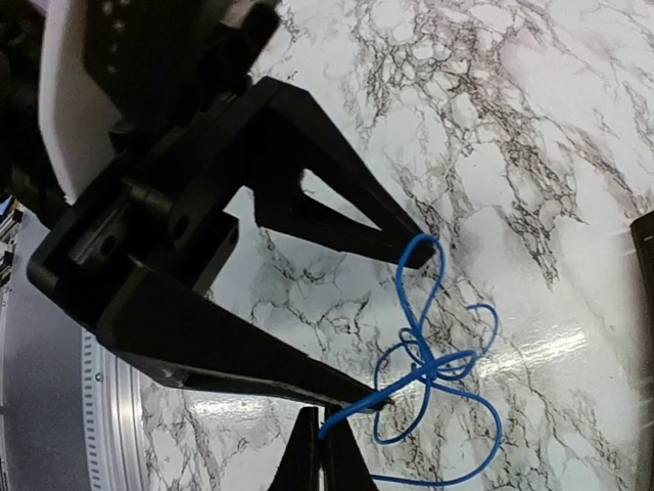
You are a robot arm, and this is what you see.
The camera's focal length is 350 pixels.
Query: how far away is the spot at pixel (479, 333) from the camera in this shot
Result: about 21.6 cm
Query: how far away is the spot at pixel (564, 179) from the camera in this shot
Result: about 22.2 cm
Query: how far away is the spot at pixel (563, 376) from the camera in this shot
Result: about 18.2 cm
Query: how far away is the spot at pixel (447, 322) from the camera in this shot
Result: about 22.7 cm
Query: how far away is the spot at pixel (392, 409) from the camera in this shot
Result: about 22.1 cm
